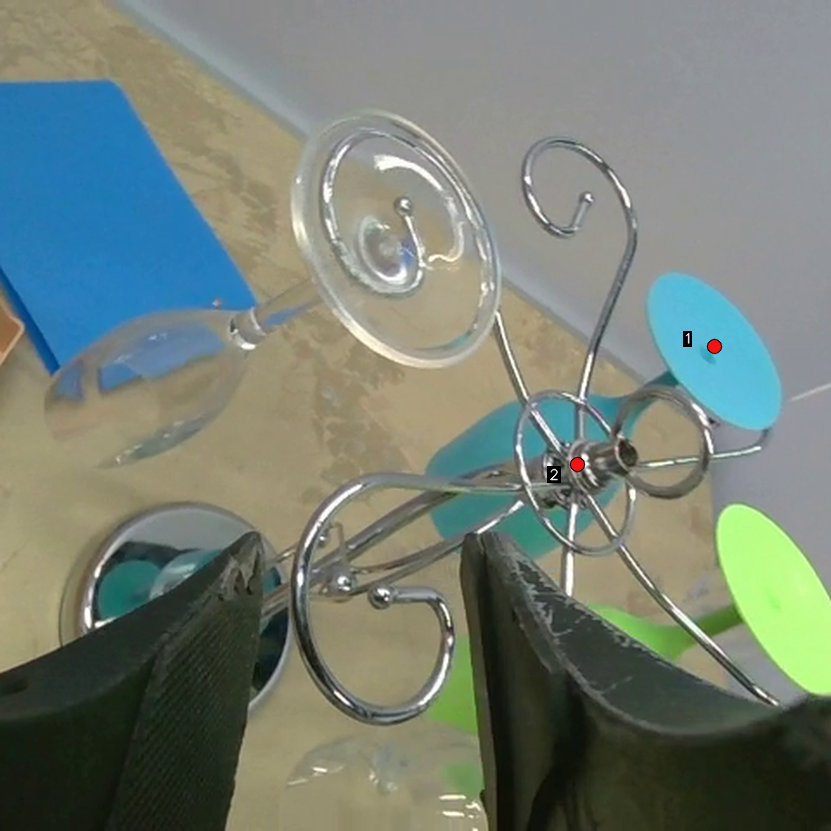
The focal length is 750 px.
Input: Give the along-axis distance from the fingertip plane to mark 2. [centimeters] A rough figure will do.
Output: 7 centimeters
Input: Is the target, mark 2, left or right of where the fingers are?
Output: right
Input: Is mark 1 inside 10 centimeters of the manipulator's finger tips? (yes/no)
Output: no
